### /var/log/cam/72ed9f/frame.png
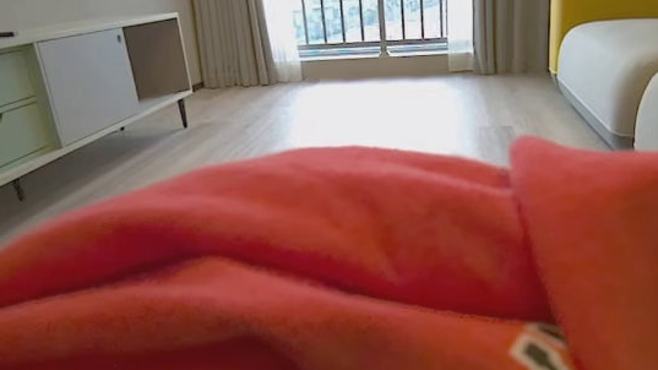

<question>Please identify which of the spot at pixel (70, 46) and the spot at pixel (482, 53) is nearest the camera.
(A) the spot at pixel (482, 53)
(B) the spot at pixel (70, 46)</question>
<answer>B</answer>
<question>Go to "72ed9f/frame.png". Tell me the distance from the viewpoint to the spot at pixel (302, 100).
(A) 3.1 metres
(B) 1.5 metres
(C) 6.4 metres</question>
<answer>A</answer>
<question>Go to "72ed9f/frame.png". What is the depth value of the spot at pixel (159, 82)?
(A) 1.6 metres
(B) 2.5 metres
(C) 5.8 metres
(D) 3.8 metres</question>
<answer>B</answer>
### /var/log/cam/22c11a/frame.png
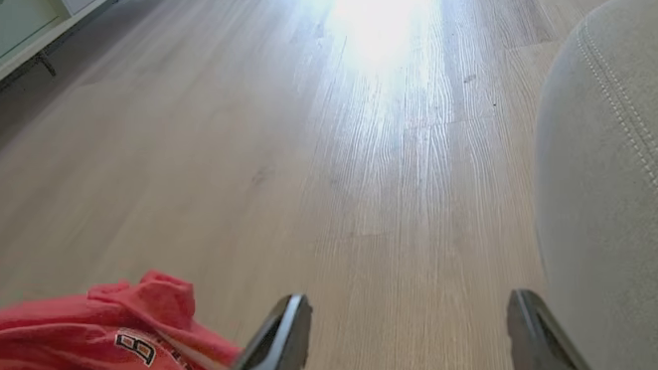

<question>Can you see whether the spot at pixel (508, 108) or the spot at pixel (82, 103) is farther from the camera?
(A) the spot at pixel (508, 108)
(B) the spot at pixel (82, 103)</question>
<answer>B</answer>
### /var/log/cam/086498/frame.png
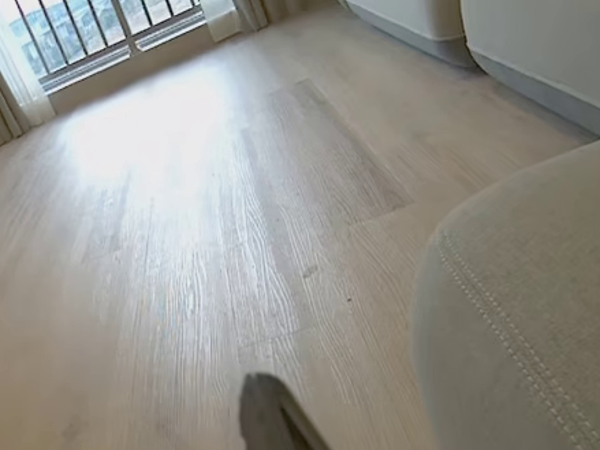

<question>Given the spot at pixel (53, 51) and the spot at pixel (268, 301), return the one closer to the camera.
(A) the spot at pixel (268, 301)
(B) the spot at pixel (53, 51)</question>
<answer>A</answer>
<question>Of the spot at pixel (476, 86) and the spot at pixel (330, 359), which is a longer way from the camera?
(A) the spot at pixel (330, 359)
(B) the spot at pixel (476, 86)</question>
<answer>B</answer>
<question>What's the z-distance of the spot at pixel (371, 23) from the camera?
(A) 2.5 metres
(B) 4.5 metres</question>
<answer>A</answer>
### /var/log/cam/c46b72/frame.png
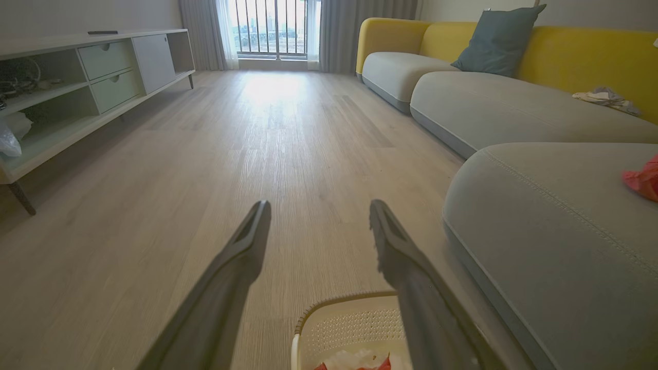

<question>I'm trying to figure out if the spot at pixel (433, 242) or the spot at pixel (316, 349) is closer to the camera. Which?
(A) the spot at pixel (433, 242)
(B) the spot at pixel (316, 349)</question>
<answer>B</answer>
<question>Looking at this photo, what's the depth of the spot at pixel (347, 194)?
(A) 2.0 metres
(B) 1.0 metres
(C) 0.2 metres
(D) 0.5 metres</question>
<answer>B</answer>
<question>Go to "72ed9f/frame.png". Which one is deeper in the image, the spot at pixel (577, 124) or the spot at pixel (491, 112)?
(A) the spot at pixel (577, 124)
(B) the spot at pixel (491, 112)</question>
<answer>B</answer>
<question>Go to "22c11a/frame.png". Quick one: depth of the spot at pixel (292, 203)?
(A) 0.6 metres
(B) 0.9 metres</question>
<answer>B</answer>
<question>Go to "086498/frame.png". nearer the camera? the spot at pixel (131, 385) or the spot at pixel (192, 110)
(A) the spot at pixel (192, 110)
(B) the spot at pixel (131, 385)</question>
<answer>B</answer>
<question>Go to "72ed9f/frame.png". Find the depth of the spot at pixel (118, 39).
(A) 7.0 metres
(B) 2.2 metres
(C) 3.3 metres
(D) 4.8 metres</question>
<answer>B</answer>
